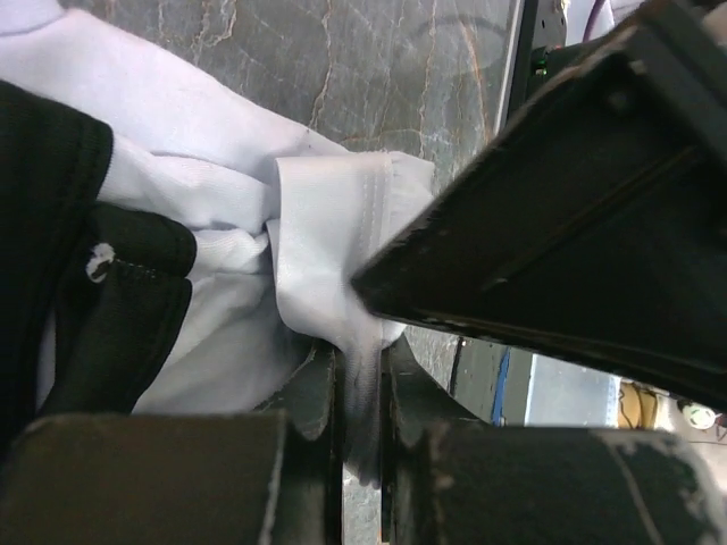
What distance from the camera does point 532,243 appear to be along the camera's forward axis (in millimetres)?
92

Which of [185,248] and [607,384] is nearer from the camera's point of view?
[185,248]

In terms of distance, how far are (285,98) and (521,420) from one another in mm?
276

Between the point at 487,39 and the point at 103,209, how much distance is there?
261 millimetres

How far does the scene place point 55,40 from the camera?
0.251 ft

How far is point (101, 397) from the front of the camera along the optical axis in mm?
73

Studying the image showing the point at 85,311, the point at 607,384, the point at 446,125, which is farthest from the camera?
the point at 607,384

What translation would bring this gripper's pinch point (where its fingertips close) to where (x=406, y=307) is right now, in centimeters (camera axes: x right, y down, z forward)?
(1.1, -1.0, -3.8)

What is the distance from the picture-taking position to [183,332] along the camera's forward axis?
10.1 cm

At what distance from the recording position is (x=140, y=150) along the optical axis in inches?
3.24

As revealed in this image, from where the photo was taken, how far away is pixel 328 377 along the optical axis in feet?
0.310

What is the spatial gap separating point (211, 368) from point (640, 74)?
10.9 centimetres

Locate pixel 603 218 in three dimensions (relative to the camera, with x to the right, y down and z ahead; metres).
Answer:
(0.045, -0.011, 0.085)

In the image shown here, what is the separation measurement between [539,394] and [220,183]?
1.071 ft

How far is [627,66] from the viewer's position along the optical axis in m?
0.071

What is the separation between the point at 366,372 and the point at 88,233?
60mm

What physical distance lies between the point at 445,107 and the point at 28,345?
20.5 cm

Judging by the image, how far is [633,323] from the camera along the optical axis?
0.086 meters

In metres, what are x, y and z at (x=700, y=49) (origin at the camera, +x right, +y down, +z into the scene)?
(0.048, -0.033, 0.064)

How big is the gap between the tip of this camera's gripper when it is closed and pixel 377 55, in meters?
0.112

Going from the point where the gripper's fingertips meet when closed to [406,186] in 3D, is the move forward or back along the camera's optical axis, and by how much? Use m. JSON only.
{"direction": "back", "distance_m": 0.018}

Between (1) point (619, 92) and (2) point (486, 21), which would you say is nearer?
(1) point (619, 92)

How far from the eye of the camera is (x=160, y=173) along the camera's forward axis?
86mm

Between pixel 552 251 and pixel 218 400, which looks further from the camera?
pixel 218 400

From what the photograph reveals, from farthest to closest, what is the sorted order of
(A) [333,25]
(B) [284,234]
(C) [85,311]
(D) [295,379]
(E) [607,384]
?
(E) [607,384] > (A) [333,25] > (B) [284,234] > (D) [295,379] > (C) [85,311]

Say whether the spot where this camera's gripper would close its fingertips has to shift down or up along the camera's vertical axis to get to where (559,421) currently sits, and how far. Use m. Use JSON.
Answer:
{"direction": "down", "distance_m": 0.116}

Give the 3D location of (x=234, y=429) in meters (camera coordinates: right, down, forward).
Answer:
(-0.010, 0.012, 0.034)
